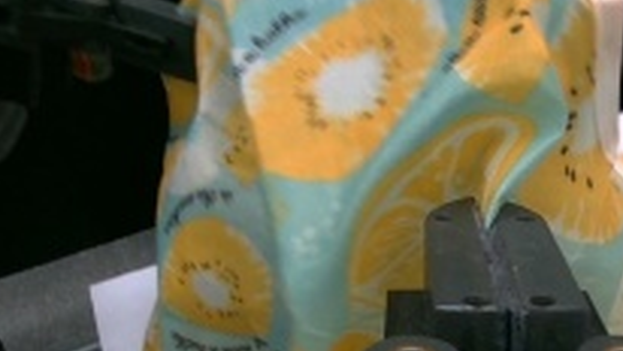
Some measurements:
> depth of the spot at [370, 119]
In inches, please.
I'd say 5.4 in.
> What is the direct line distance between the spot at [231, 40] and the spot at [140, 180] (inches)?
51.5 in or so.
> Please estimate how far the spot at [358, 255] lies from the cloth seen at [370, 104]. In inches, please. Answer 'absent' if you can't see it.
Just about 1.3 in.
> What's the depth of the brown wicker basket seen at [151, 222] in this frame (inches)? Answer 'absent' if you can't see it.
absent
